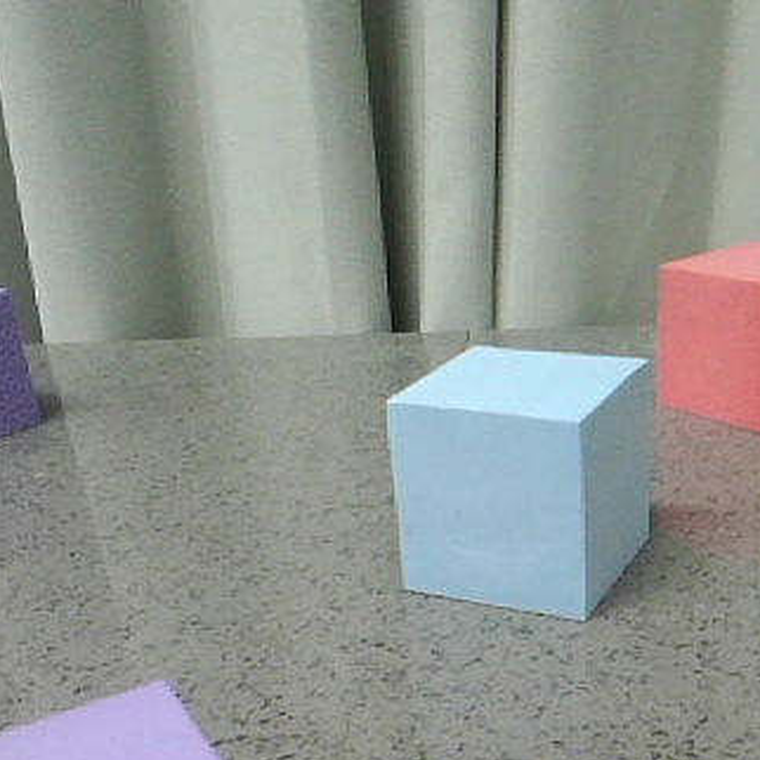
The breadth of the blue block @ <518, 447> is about 82 mm.
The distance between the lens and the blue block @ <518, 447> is 320 mm.
